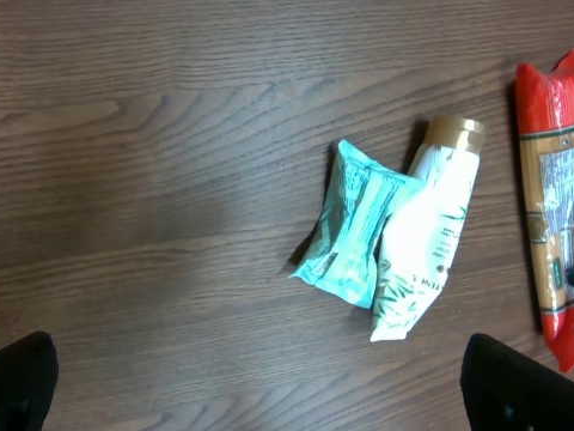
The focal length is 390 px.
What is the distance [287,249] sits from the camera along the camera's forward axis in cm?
36.1

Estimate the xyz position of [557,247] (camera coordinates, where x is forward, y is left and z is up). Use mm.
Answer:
(405, -267, -31)

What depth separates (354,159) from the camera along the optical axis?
1.091 feet

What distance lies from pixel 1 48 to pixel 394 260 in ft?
1.201

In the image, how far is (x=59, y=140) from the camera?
11.89 inches

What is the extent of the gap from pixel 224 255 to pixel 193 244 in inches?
1.16

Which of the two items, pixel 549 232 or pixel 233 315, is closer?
pixel 233 315

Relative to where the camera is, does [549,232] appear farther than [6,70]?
Yes

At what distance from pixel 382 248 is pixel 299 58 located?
0.181m

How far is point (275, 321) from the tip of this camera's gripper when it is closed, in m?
0.282

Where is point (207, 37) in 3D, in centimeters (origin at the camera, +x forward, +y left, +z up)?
(31.8, 6.6, 14.8)

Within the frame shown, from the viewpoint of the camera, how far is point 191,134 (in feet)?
1.069

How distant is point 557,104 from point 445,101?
9.4cm

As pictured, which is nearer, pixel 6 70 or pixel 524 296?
pixel 6 70

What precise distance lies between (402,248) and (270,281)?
121 mm

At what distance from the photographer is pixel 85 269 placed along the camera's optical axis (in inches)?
12.67

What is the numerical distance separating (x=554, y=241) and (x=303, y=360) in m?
0.274

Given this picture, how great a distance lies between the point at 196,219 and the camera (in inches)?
13.29

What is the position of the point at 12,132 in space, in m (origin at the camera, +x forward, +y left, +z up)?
(0.293, 0.221, 0.067)

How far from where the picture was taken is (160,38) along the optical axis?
0.309m

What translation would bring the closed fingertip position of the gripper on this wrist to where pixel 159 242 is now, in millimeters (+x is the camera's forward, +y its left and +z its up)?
(238, 103, 10)

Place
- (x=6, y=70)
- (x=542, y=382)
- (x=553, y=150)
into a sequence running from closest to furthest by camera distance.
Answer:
(x=542, y=382), (x=6, y=70), (x=553, y=150)

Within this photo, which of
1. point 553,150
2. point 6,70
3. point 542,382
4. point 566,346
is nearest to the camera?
point 542,382

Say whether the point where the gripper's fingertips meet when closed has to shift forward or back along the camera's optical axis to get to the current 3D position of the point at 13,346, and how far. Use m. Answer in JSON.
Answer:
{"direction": "back", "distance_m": 0.017}

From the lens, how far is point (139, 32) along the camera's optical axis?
30.5cm

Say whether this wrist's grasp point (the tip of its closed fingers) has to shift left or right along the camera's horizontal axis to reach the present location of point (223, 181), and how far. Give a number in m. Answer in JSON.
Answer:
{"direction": "left", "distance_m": 0.047}

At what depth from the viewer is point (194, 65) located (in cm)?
31.8
